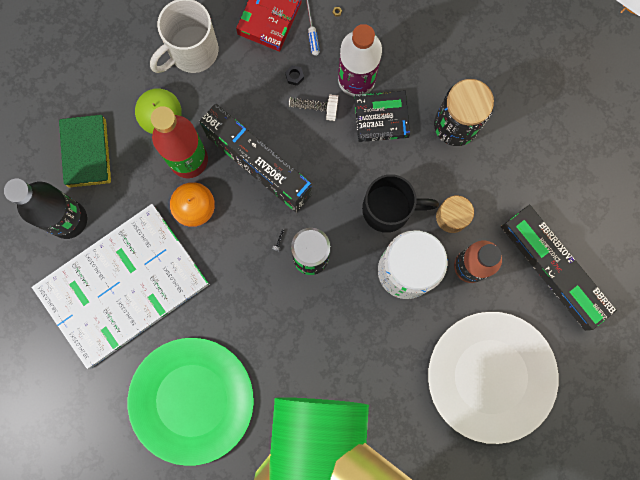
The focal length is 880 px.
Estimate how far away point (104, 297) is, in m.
1.284
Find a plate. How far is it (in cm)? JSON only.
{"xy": [493, 377], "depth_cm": 129.1}
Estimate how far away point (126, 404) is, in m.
1.285
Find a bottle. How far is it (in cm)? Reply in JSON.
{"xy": [478, 261], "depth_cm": 119.1}
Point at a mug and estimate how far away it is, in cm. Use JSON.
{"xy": [184, 32], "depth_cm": 135.7}
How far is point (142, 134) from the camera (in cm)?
133.9
